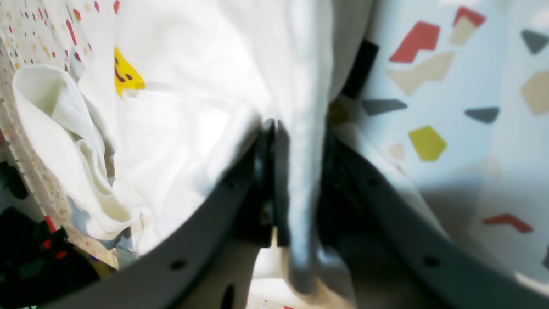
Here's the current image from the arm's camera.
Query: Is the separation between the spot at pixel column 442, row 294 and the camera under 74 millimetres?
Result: yes
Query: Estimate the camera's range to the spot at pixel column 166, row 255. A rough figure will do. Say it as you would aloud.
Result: sixty-three millimetres
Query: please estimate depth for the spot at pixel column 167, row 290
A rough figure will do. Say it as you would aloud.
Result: fifty-four millimetres
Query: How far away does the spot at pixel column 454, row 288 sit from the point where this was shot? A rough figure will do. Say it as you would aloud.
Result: forty-nine millimetres
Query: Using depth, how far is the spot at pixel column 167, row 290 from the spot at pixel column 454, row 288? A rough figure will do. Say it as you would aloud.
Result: forty-nine millimetres
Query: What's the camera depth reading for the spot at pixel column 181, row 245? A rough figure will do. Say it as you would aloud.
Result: sixty-five millimetres
